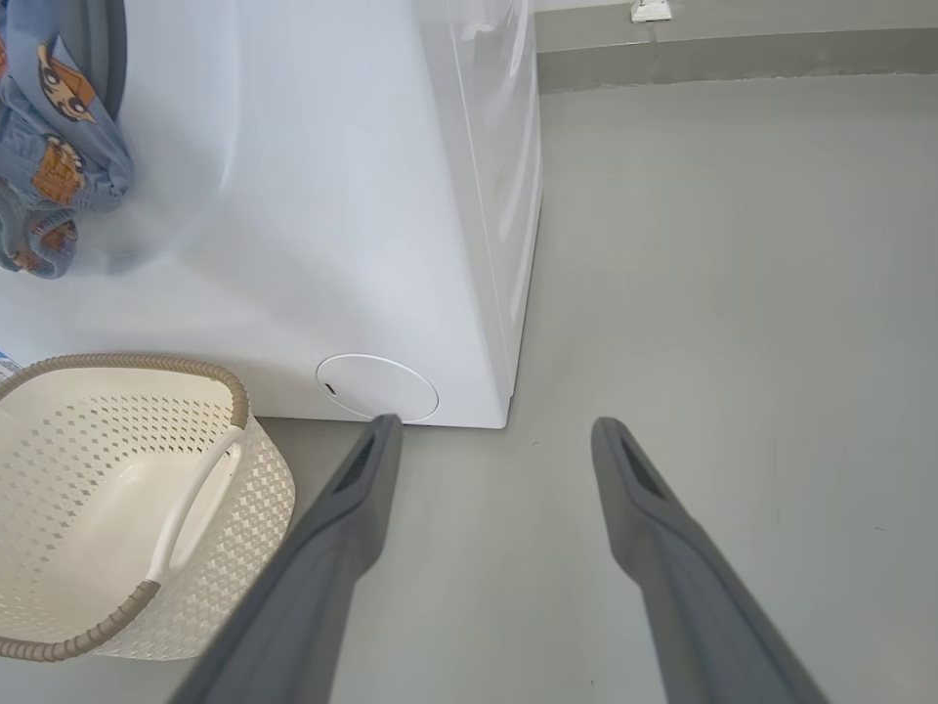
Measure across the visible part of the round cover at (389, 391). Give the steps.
Real span ≈ 10.5 cm
Endpoints: (316, 370), (436, 406)
Span in the image = √((436 − 316)² + (406 − 370)²) = 125 px
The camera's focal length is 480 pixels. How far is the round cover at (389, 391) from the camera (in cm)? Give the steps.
Depth = focal length × real span / span in the image = 480 × 10.5 / 125 = 40.3 cm
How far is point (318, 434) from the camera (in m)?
0.484
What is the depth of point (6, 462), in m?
0.419
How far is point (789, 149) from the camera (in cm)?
67.8
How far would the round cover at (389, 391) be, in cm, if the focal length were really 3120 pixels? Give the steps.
Depth = focal length × real span / span in the image = 3120 × 10.5 / 125 = 262.1 cm
